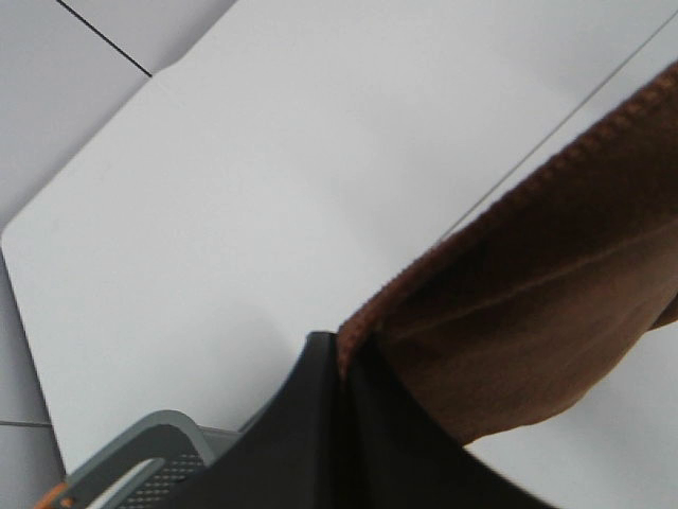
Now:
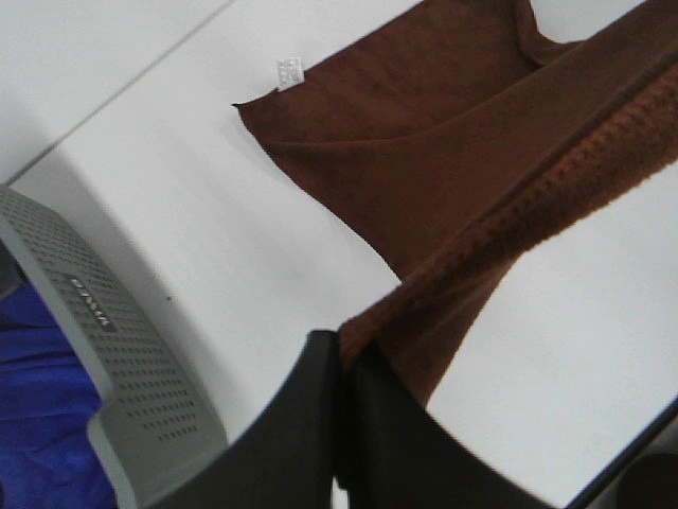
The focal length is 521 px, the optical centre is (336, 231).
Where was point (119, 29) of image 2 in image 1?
[358, 254]
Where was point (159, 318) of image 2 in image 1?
out of view
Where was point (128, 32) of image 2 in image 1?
[367, 257]
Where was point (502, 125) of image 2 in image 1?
out of view
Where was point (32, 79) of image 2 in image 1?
[282, 306]
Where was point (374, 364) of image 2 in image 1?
on the gripper
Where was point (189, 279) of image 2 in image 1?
out of view
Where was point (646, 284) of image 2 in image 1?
out of view
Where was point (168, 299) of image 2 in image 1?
out of view
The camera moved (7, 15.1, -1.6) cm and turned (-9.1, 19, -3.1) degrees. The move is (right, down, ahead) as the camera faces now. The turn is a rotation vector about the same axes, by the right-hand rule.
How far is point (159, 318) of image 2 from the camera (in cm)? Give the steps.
Same point in image 1: out of view, so can't triangulate
Estimated depth ≈ 49.6 cm
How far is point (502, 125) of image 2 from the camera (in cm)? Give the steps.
Same point in image 1: out of view, so can't triangulate
Estimated depth ≈ 48.4 cm
